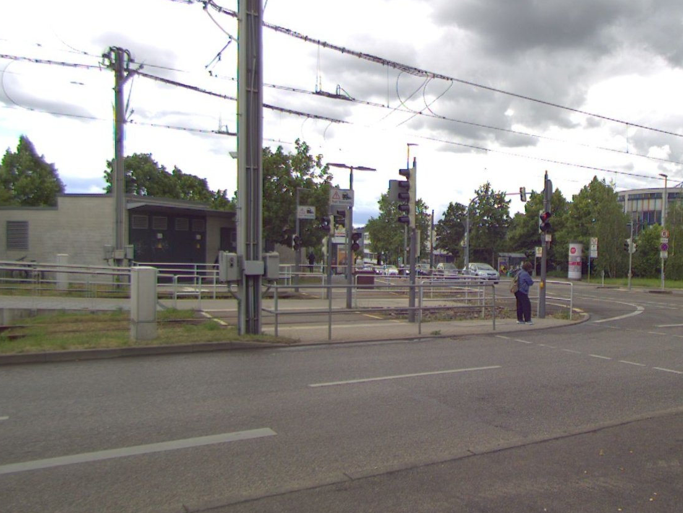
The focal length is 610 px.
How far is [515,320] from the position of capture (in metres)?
14.2

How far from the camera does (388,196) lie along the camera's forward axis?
49.2ft

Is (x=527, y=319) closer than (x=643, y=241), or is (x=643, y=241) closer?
(x=527, y=319)

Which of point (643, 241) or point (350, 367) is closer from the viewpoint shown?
point (350, 367)

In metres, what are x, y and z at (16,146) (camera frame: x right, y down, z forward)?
(-21.70, -7.16, 45.82)

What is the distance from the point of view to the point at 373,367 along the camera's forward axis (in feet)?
27.3

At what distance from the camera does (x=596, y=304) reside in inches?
796

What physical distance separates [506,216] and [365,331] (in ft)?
216

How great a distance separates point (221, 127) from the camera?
2259 centimetres

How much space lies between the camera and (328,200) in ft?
59.8

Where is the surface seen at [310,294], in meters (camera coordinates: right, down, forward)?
(-0.99, 1.28, 21.77)

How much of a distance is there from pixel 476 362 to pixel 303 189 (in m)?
23.8

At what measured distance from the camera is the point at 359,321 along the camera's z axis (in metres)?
14.3

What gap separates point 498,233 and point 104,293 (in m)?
63.1

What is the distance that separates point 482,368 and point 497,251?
66.4 meters

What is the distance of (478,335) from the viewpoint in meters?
11.5

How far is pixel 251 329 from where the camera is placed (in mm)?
11696

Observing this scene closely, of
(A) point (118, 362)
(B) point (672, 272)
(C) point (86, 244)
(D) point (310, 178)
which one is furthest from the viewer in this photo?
(B) point (672, 272)

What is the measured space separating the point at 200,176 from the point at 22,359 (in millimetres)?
56429

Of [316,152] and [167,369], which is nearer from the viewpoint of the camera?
[167,369]

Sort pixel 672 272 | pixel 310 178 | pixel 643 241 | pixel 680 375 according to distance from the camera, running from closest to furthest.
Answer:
pixel 680 375 → pixel 310 178 → pixel 672 272 → pixel 643 241

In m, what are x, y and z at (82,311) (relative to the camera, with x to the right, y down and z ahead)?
(-5.91, 1.23, 15.36)

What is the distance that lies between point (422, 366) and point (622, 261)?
190 feet
